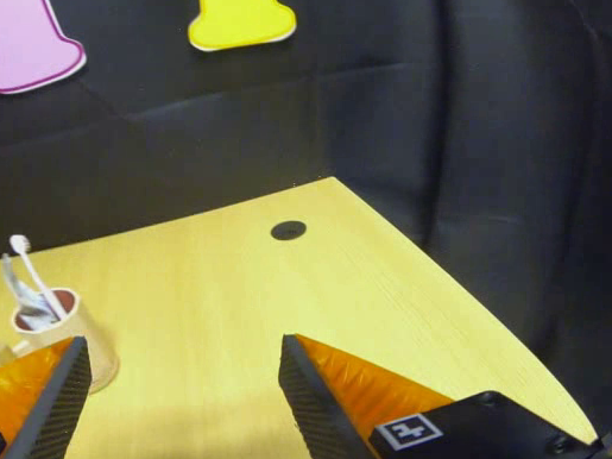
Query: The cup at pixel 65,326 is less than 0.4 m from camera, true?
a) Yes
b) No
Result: a
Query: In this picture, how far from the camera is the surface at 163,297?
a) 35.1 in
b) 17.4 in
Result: b
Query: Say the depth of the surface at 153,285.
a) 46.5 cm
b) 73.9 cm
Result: a
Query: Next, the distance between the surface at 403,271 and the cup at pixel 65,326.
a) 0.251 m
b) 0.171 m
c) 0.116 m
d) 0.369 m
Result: d
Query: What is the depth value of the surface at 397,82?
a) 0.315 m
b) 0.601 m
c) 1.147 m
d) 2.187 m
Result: b
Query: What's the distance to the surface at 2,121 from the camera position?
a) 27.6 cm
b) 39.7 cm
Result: b
